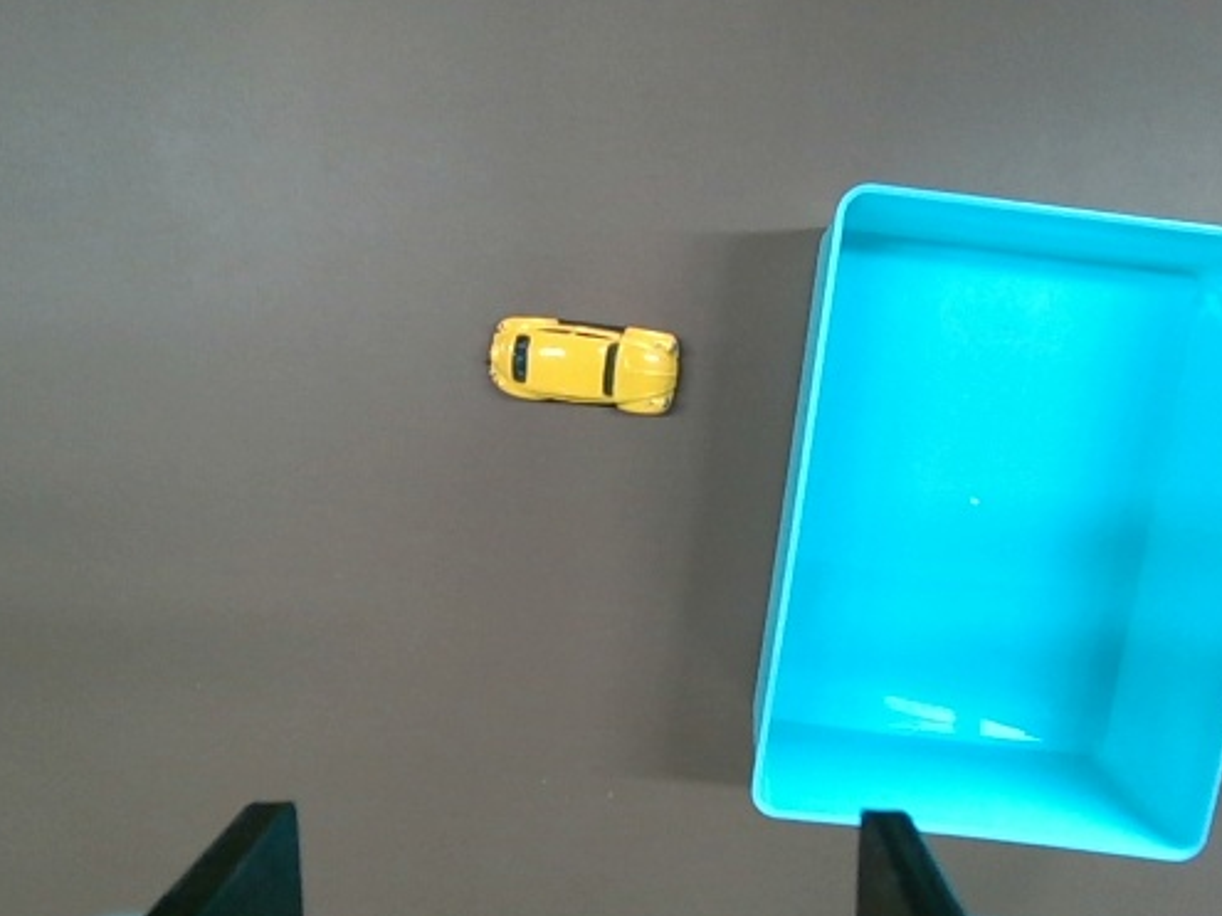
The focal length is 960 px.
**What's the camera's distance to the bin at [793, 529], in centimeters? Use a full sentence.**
The distance between the lens and the bin at [793, 529] is 48.6 cm.

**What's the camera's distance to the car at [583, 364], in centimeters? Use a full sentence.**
The distance between the lens and the car at [583, 364] is 53.0 cm.

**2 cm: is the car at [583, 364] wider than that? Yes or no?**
yes

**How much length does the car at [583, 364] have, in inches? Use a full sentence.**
The physical length of the car at [583, 364] comes to roughly 4.3 in.

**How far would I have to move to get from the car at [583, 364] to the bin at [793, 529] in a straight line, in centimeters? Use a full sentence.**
The 3D distance between the car at [583, 364] and the bin at [793, 529] comes to 14.8 cm.

